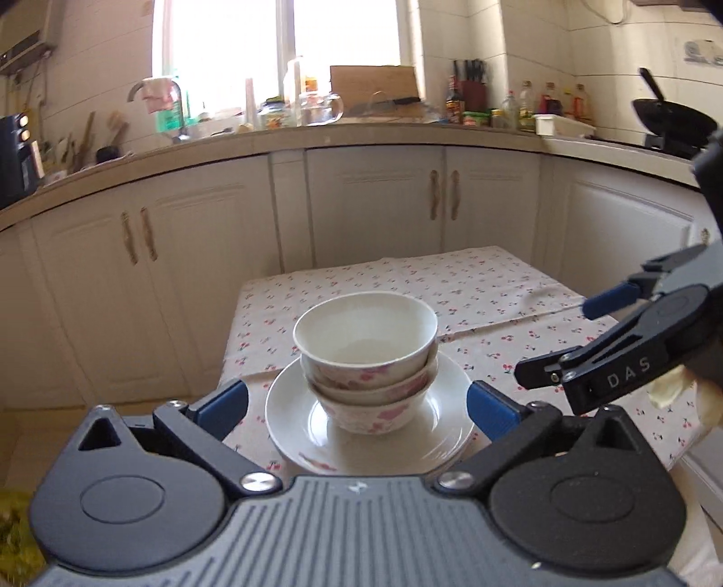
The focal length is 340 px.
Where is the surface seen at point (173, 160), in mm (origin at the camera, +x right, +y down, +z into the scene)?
(-422, -329, 637)

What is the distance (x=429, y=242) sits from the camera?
3.116 feet

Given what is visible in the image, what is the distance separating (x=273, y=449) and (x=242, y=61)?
1408mm

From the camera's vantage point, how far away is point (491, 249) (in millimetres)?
709

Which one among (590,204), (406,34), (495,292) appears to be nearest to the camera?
(495,292)

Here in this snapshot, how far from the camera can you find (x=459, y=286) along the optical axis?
0.560 meters

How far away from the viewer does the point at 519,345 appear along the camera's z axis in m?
0.395

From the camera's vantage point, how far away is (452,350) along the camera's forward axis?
400 mm

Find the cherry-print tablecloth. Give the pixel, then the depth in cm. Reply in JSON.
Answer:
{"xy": [475, 289], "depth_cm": 54.7}

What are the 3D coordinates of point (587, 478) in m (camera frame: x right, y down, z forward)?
(0.045, 0.034, 0.048)

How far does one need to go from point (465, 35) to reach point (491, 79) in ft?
0.936

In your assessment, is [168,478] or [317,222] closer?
[168,478]

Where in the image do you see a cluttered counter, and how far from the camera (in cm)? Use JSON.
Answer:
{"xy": [316, 131], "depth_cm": 69.6}

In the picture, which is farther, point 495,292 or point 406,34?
point 406,34

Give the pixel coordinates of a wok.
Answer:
[669,122]

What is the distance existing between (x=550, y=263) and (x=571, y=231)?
15.0 cm

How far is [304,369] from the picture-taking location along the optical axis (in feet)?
0.776

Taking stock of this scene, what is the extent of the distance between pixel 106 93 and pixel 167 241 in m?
0.837

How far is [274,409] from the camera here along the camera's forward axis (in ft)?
0.904

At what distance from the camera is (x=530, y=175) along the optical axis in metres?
0.929
